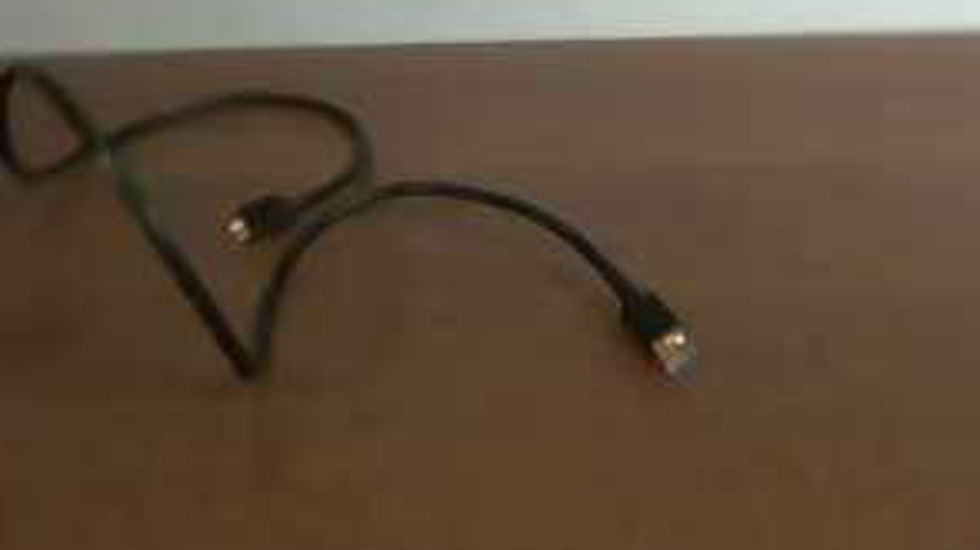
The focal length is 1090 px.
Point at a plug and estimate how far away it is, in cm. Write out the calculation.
Location: (651, 321)
Edges: (629, 300), (695, 366)
Span in pixels = sqrt((695 - 629)**2 + (366 - 300)**2) = 93 px
Real span ~ 3.3 cm
Depth = focal length * real span / span in pixels = 1090 * 3.3 / 93 = 38.7 cm
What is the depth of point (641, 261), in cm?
43.4
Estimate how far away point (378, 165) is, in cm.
50.8
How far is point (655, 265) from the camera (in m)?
0.431
